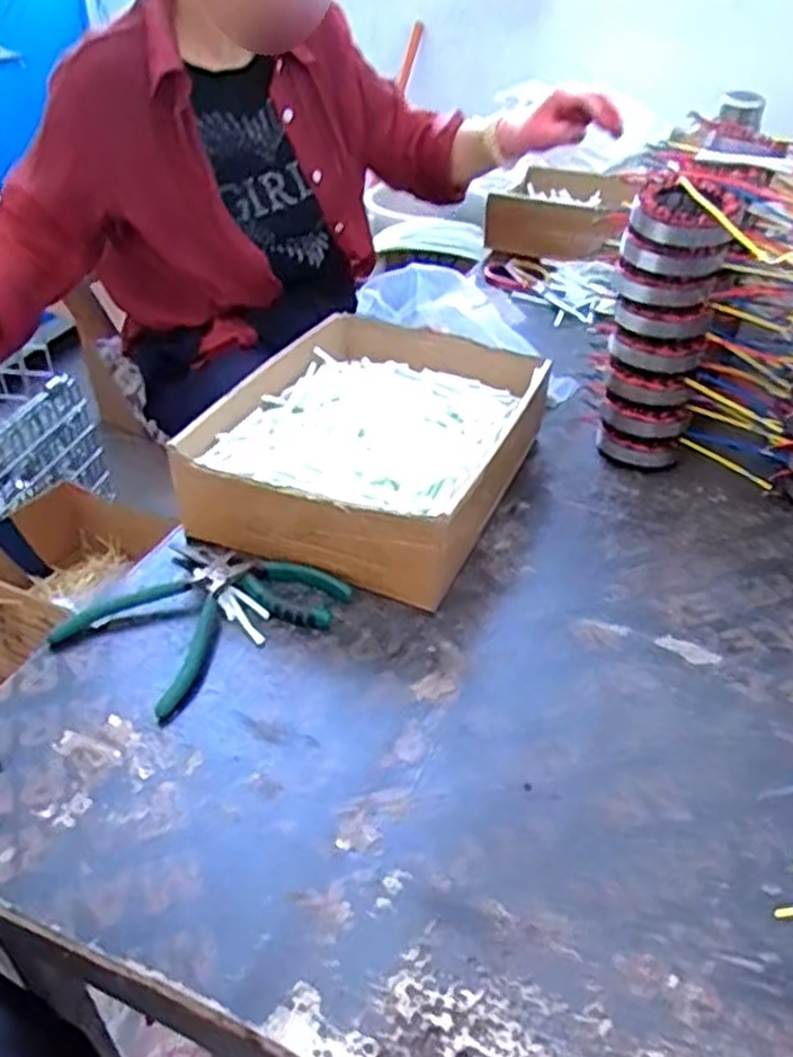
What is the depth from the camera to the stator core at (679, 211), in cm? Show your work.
Edges: (635, 198), (740, 220)
True span across the view ≈ 9.2 cm
Span in the image = √((740 - 635)² + (220 - 198)²) = 107 px
Focal length ≈ 810 px
Depth = focal length × true span / span in the image = 810 × 9.2 / 107 = 69.6 cm
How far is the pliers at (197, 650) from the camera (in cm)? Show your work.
Edges: (254, 562), (156, 708)
True span across the view ≈ 13.0 cm
Span in the image = √((254 - 156)² + (708 - 562)²) = 176 px
Depth = focal length × true span / span in the image = 810 × 13.0 / 176 = 59.8 cm
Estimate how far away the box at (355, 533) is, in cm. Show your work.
Edges: (176, 437), (483, 531)
True span across the view ≈ 30.0 cm
Span in the image = √((483 - 176)² + (531 - 437)²) = 321 px
Depth = focal length × true span / span in the image = 810 × 30.0 / 321 = 75.7 cm
